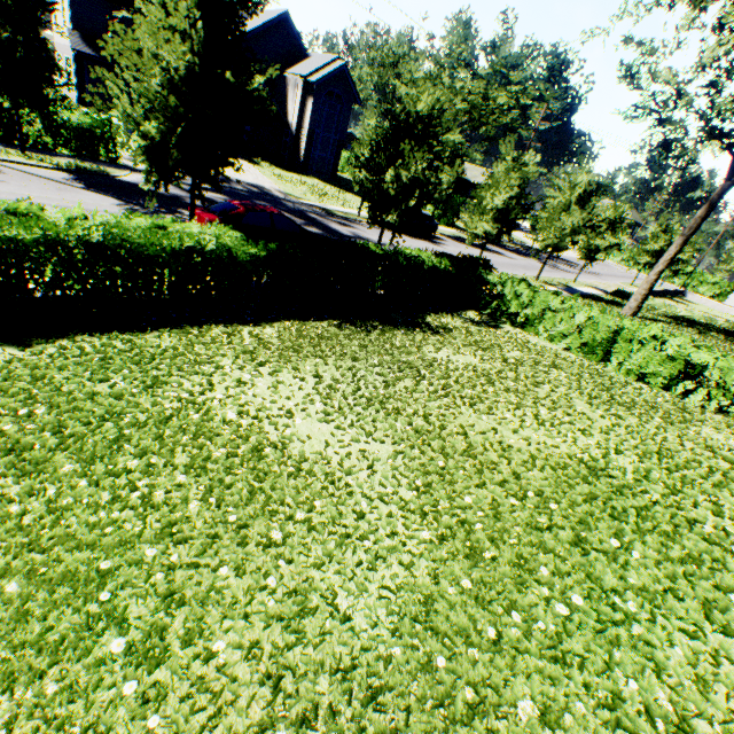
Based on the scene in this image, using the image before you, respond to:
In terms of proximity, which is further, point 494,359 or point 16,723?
point 494,359

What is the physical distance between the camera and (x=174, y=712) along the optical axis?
89.2 inches

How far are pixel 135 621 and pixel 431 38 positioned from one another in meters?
38.6

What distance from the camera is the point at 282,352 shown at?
7.34m

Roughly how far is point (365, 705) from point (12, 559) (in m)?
2.93

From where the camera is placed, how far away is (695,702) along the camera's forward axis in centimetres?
241

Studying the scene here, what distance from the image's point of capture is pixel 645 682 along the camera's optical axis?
2.50 meters

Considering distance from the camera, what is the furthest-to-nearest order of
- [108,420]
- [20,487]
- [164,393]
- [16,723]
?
[164,393] > [108,420] > [20,487] > [16,723]

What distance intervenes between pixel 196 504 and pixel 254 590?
1105mm

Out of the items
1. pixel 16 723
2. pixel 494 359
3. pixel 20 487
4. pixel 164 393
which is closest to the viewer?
pixel 16 723

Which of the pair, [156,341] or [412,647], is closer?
[412,647]

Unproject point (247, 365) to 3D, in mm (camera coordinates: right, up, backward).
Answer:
(-2156, 31, -6602)

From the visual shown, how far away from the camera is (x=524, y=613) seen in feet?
10.1

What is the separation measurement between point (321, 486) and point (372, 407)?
2053 millimetres

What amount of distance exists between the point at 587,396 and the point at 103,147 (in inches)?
969

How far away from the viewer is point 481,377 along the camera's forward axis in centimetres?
830

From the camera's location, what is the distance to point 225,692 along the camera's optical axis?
2432 mm

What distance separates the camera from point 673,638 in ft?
9.86

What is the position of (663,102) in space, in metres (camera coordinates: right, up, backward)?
(14.46, 12.90, -17.91)

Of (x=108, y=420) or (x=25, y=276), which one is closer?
(x=108, y=420)

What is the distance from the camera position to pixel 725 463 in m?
6.54

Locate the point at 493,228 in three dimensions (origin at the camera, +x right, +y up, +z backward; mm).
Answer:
(6156, 6713, -17828)

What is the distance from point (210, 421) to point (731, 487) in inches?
308
